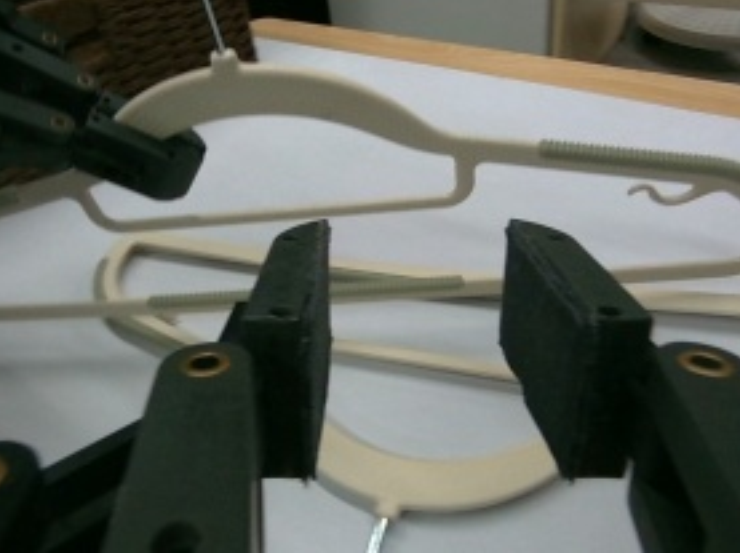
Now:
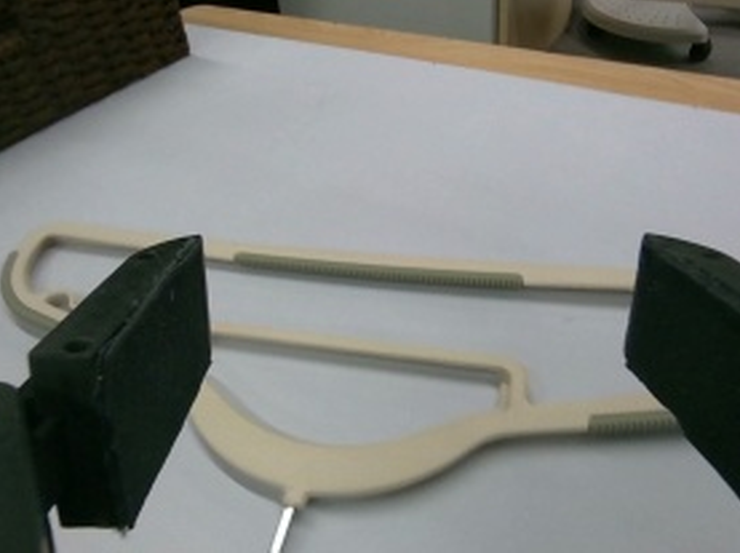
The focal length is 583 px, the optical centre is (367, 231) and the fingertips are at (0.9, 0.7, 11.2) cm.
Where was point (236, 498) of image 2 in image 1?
[329, 506]
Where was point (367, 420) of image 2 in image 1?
[454, 436]
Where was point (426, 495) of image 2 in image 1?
[517, 512]
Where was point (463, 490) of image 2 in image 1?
[555, 509]
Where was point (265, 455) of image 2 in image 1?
[357, 466]
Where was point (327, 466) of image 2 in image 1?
[418, 479]
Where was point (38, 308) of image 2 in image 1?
[131, 314]
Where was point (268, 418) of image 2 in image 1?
[356, 429]
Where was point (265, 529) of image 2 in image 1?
[358, 538]
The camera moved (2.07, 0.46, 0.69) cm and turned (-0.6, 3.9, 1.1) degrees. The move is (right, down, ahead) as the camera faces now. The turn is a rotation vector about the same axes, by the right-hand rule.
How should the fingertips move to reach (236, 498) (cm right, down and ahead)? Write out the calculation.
Same point in image 1: (329, 506)
Lens distortion: small
With the camera's turn undone = (329, 506) rotated by (0.6, -3.9, -1.1) degrees = (294, 501)
Shift in x = 294 - 236 = 58 px
Pixels from centre = 294 - 367 = -73 px
Depth = (focal length * move right - pixels from centre * move ahead) / shift = (583 * 2.07 - (-73) * 0.69) / 58 = (1206.81 - (-50.37)) / 58 = 1257.18 / 58 = 21.7 cm
Right of the camera = (x - centre x) * depth / focal length = (236 - 367) * 21.7 / 583 = -4.9 cm
Down from the camera = (y - centre y) * depth / focal length = (498 - 231) * 21.7 / 583 = 9.9 cm
Offset = (right, down, depth) - fingertips = (-4.9, 9.9, 21.7) - (0.9, 0.7, 11.2) = (-5.8, 9.2, 10.5) cm
Would the fingertips close on that exact spot? no
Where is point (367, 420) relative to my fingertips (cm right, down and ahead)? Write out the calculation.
Same point in image 1: (454, 436)
Lens distortion: small
With the camera's turn undone = (454, 436) rotated by (0.6, -3.9, -1.1) degrees = (417, 426)
Shift in x = 417 - 367 = 50 px
Pixels from centre = 417 - 367 = 50 px
Depth = (focal length * move right - pixels from centre * move ahead) / shift = (583 * 2.07 - 50 * 0.69) / 50 = (1206.81 - 34.5) / 50 = 1172.31 / 50 = 23.4 cm
Right of the camera = (x - centre x) * depth / focal length = (367 - 367) * 23.4 / 583 = 0.0 cm
Down from the camera = (y - centre y) * depth / focal length = (420 - 231) * 23.4 / 583 = 7.6 cm
Offset = (right, down, depth) - fingertips = (0.0, 7.6, 23.4) - (0.9, 0.7, 11.2) = (-0.9, 6.9, 12.2) cm
Would the fingertips close on that exact spot? no
